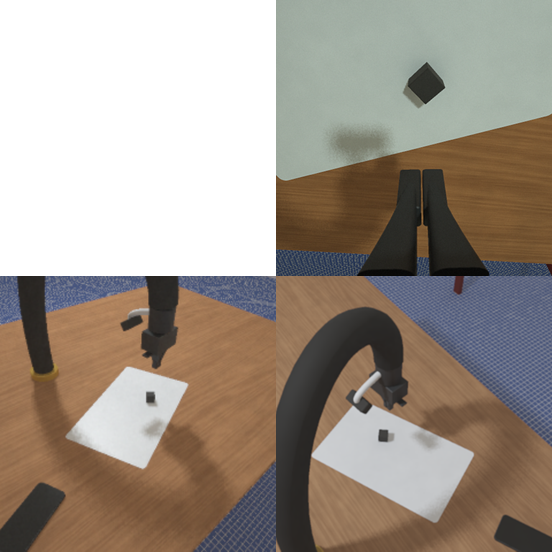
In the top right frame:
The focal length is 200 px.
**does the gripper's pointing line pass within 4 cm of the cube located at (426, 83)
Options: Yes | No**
Yes

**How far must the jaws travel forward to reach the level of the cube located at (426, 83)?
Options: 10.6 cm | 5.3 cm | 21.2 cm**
10.6 cm

